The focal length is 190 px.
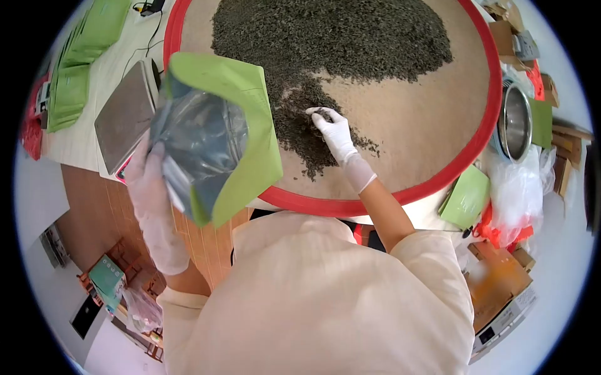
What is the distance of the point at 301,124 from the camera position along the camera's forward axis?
461mm

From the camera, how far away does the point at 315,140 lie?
47.1cm

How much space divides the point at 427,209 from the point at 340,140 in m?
0.435

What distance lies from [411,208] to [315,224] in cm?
34.7

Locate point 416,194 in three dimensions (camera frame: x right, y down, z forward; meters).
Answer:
(0.288, 0.015, 0.451)

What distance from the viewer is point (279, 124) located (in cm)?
47.2

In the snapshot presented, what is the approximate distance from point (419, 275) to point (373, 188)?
19.2 centimetres

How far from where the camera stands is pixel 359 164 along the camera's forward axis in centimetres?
38.0

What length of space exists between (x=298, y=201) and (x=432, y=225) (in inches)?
19.84

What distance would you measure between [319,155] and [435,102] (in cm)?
36.9

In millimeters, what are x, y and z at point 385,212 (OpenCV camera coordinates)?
(145, 45, 336)

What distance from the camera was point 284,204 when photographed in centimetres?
46.9

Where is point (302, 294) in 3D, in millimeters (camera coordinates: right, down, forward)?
(-6, 127, 206)

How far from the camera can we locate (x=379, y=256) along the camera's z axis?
0.814 ft

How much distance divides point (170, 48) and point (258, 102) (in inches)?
11.32

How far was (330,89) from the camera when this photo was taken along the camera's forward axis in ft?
1.463

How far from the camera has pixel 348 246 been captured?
0.278 m

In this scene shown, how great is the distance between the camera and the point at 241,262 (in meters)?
0.278
